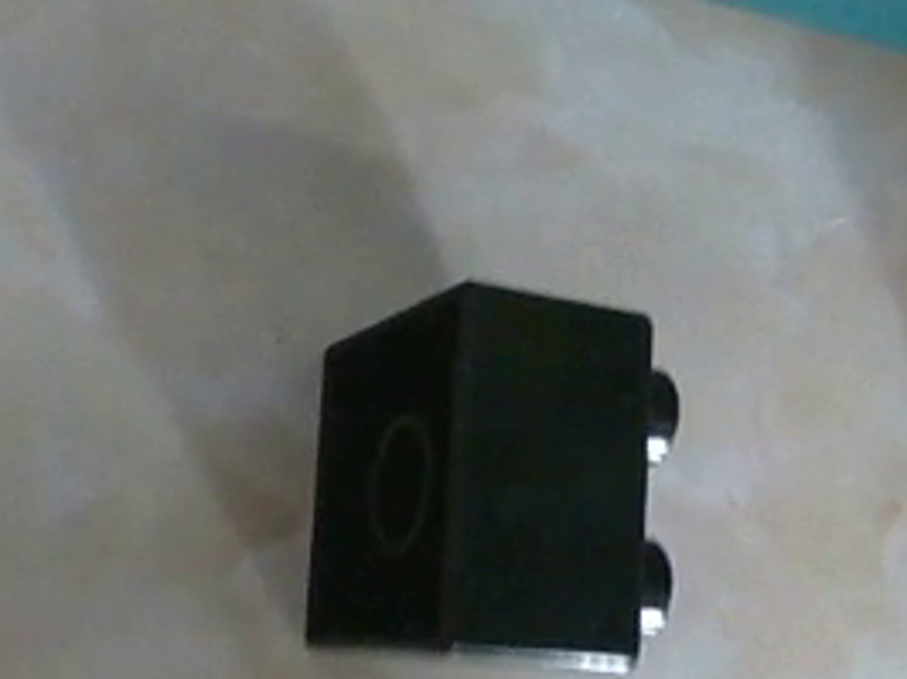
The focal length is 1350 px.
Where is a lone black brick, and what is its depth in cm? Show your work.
Location: (482, 472)
Endpoints: (483, 651), (507, 287)
Size in pixels = √((507 − 483)² + (651 − 287)²) = 365 px
Actual size ≈ 3.0 cm
Distance from the camera = focal length × actual size / size in pixels = 1350 × 3.0 / 365 = 11.1 cm
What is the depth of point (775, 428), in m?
0.163
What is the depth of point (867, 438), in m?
0.168
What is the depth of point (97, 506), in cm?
13.0
